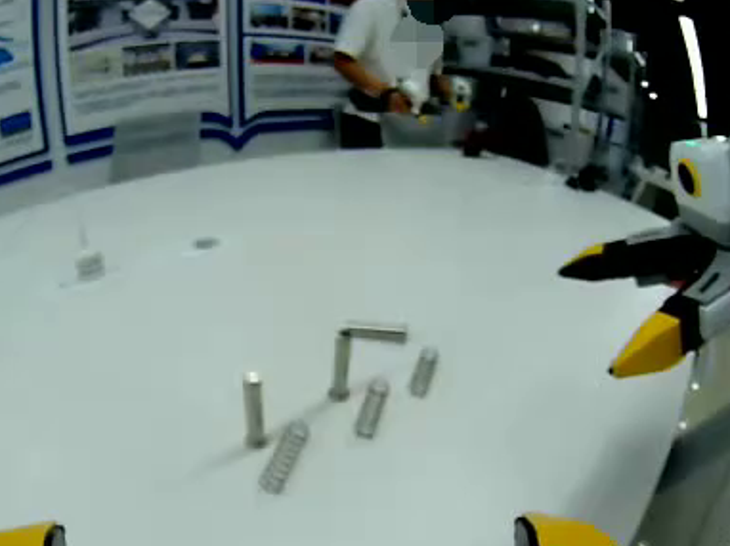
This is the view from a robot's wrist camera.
- true distance point (x=151, y=105) to point (x=308, y=508): 7ft
- distance from camera to point (x=117, y=105): 6ft
- foreground pick, point (x=308, y=508) vs point (x=111, y=105): point (x=308, y=508)
- point (x=213, y=109) to point (x=111, y=105) dist: 2ft
- closest to lens, point (x=459, y=189) or point (x=178, y=56): point (x=459, y=189)
- depth reading for point (x=151, y=105): 6ft
- point (x=213, y=109) z-depth: 7ft
- 3D dist point (x=459, y=189) to point (x=117, y=105): 6ft
